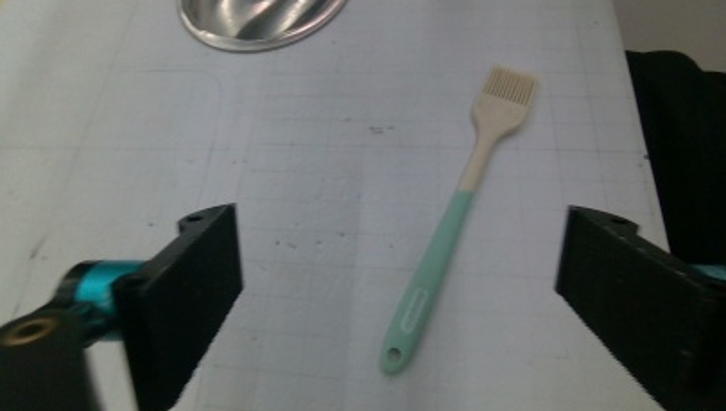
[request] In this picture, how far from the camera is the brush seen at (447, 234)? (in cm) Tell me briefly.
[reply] Approximately 22.0 centimetres.
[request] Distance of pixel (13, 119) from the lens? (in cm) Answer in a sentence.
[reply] Its depth is about 29.0 centimetres.
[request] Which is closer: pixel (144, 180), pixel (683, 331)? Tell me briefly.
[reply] Looks like pixel (683, 331).
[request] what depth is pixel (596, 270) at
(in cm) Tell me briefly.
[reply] Maybe 8.7 centimetres.
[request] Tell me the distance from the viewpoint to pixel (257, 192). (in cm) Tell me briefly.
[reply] Looks like 24.7 centimetres.
